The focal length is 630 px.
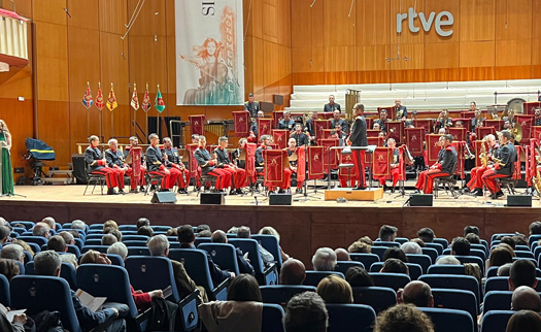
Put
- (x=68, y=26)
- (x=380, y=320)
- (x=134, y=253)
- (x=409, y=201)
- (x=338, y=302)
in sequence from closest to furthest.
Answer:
(x=380, y=320), (x=338, y=302), (x=134, y=253), (x=409, y=201), (x=68, y=26)

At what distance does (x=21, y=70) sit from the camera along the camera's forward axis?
1639 centimetres

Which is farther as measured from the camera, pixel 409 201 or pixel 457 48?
pixel 457 48

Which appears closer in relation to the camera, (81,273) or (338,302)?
(338,302)

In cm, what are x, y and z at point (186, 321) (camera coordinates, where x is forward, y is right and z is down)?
(456, -58, 109)

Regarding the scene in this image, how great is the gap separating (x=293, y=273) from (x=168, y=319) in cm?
94

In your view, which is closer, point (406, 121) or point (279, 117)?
point (406, 121)

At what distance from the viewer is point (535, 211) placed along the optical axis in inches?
316

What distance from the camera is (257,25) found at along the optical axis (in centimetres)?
1938

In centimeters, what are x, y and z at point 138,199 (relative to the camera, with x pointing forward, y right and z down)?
(1125, -225, 57)

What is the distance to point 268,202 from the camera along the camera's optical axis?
1029cm

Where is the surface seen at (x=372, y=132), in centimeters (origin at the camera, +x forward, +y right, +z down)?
(1276, 211, -69)

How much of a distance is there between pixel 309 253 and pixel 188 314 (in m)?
4.36

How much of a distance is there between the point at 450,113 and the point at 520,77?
167 inches

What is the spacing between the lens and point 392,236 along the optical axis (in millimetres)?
6852

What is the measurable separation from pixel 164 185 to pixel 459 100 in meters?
10.4

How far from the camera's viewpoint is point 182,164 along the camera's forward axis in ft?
43.8

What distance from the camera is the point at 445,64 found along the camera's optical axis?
66.9 ft

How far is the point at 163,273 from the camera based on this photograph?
478 cm

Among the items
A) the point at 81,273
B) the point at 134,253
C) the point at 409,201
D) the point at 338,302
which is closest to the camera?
the point at 338,302

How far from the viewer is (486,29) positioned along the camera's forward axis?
1994cm

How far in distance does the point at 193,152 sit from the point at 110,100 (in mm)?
4968

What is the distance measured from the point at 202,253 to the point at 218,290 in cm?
34
